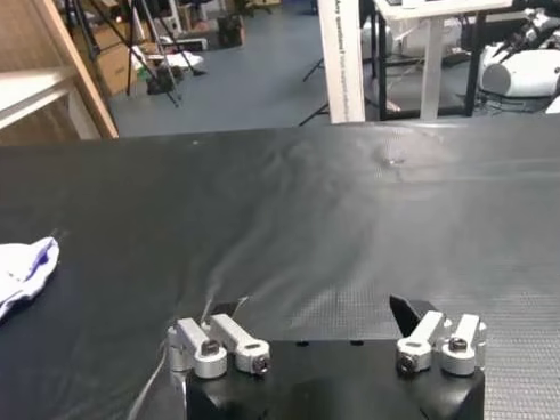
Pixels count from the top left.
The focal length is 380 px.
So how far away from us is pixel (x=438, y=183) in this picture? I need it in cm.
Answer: 38.5
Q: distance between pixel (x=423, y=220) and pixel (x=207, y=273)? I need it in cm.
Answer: 20.3
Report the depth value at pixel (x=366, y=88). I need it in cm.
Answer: 289.0
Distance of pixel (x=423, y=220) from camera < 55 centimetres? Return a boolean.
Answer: True
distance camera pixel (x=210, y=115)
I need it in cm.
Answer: 298.5
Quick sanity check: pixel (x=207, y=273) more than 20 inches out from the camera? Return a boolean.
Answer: False
